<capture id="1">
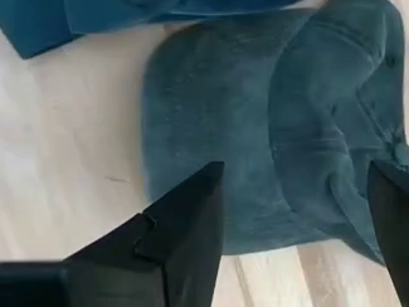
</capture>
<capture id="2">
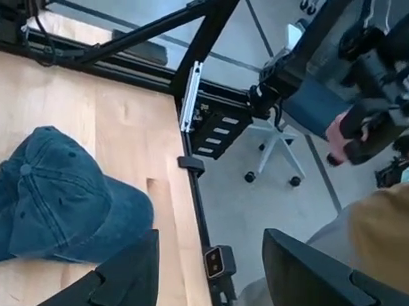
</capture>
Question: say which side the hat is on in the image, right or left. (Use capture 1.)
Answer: right

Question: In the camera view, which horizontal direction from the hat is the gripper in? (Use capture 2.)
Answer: right

